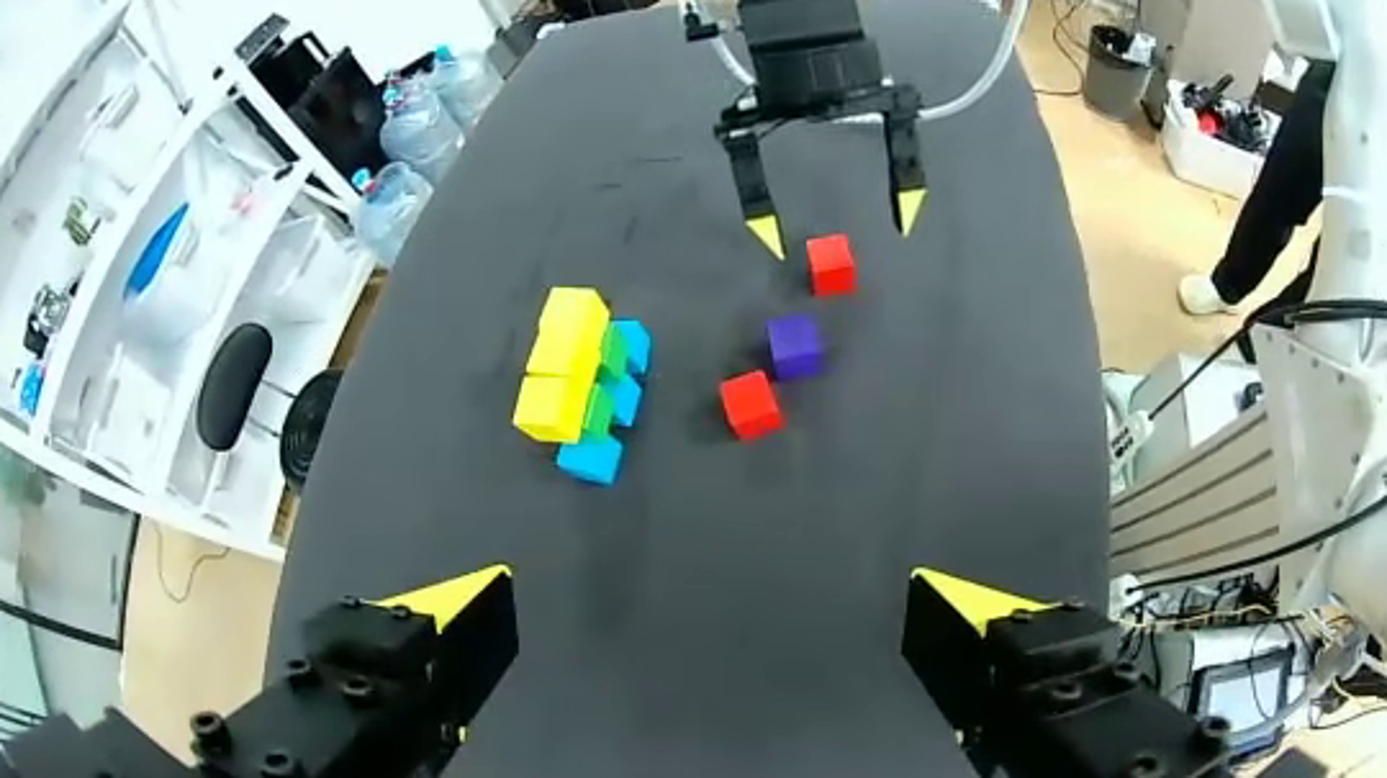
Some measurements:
1. depth from camera for the yellow cube at <548, 412>
Reply in plain English.
Depth: 29.6 centimetres.
2. Could you tell me whether the yellow cube at <548, 412> would fit into a gap 8 centimetres wide?
yes
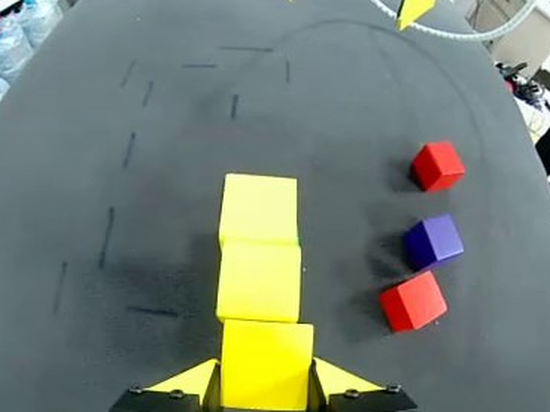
3. depth from camera for the placed yellow cube at <260, 275>
Reply in plain English.
Depth: 11.3 centimetres.
4. Could you tell me whether the placed yellow cube at <260, 275> would fit into a gap 1 centimetre wide?
no
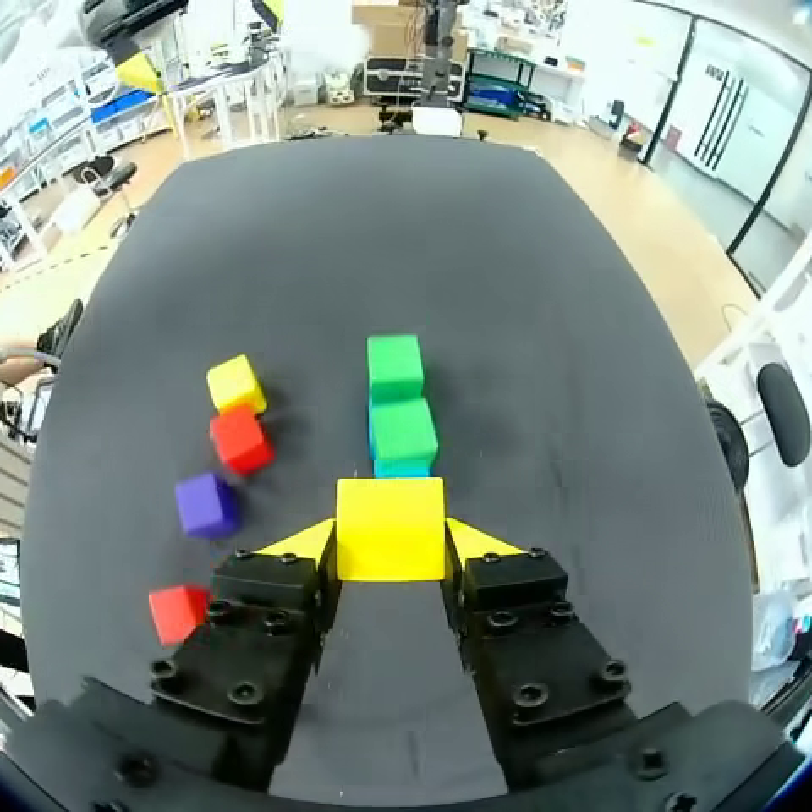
5. depth from camera for the red cube at <244, 449>
Reply in plain English.
Depth: 19.9 centimetres.
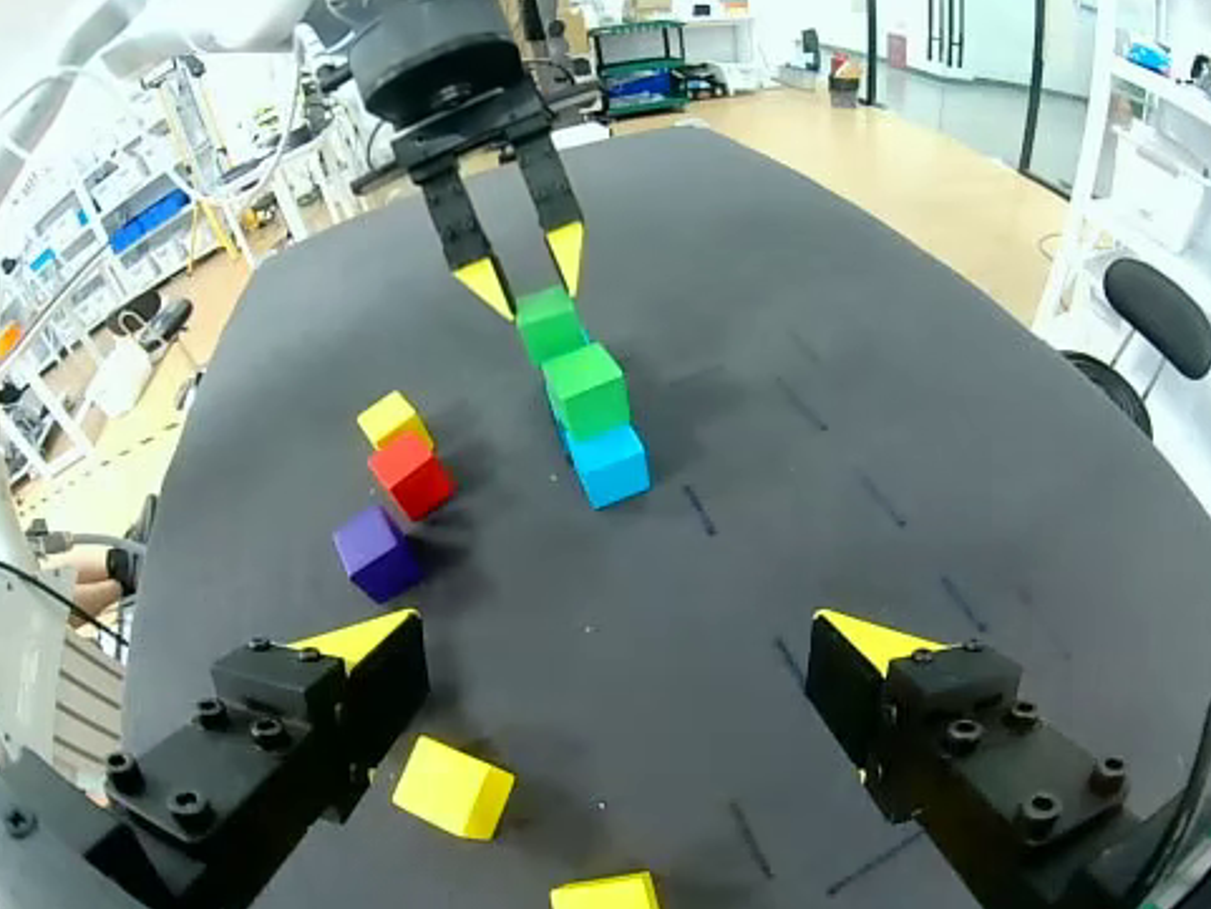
6. depth from camera for the red cube at <404, 464>
Reply in plain English.
Depth: 25.2 centimetres.
